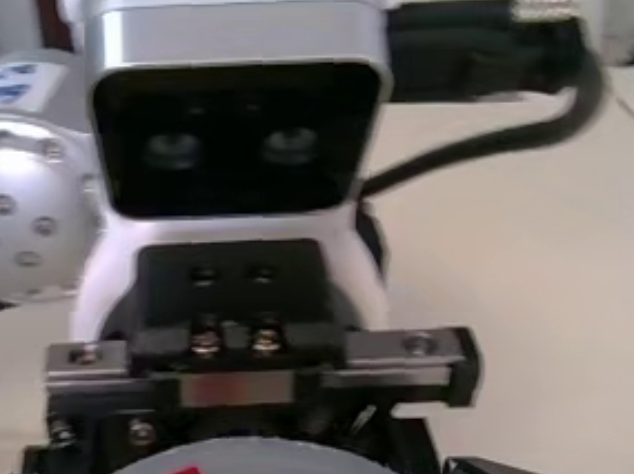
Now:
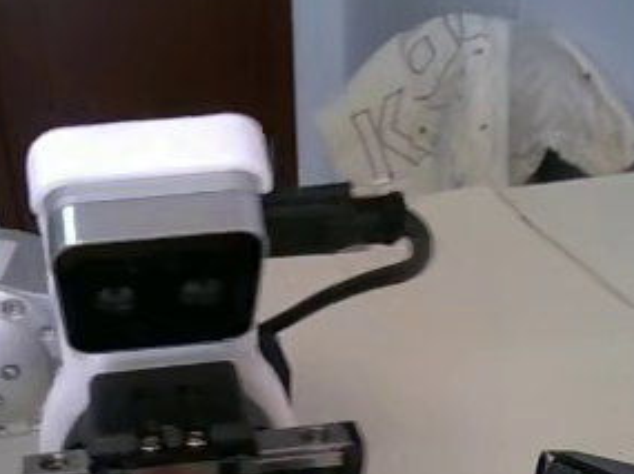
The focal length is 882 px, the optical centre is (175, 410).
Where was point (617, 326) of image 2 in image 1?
out of view
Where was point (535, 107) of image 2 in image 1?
out of view
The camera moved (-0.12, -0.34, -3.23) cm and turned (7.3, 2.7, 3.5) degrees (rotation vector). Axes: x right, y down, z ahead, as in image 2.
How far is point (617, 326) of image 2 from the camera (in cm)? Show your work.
In image 1: out of view, so can't triangulate
Depth by eye ≈ 49.9 cm
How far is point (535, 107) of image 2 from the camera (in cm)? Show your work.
In image 1: out of view, so can't triangulate
Depth by eye ≈ 114.9 cm
